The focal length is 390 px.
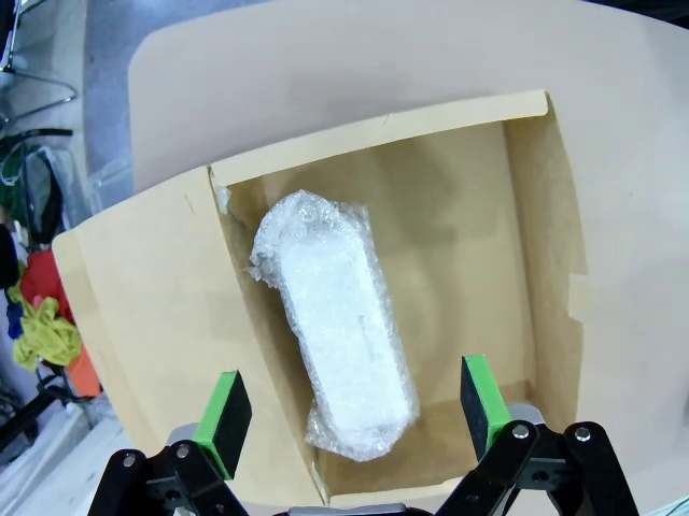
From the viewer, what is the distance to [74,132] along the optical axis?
1.148 metres

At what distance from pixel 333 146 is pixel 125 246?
0.161m

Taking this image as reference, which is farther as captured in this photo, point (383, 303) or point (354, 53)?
point (354, 53)

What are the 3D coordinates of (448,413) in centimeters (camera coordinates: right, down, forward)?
(8.5, 12.7, 31.1)

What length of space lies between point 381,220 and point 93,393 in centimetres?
146.1

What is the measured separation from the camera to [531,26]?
0.771ft

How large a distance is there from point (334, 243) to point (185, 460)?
0.137 meters

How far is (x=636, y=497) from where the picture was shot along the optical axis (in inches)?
13.44

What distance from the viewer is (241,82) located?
0.857 ft

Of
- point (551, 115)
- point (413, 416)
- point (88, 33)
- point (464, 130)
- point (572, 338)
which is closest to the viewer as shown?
point (551, 115)

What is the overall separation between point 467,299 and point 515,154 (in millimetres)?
114

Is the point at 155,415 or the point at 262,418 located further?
the point at 155,415

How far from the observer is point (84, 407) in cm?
143.0

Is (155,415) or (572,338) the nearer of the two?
(572,338)

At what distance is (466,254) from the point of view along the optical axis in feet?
0.921

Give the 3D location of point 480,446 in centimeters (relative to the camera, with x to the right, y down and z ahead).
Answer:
(4.0, 5.6, 10.6)

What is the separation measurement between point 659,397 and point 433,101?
373 mm

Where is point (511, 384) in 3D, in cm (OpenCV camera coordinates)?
(13.9, 10.3, 30.5)

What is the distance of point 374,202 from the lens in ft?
0.906

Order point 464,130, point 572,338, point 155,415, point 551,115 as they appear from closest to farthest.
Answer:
point 551,115, point 572,338, point 464,130, point 155,415

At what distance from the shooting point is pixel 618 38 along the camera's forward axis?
0.227 meters

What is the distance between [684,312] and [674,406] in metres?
0.121

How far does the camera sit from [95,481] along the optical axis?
1.054 m
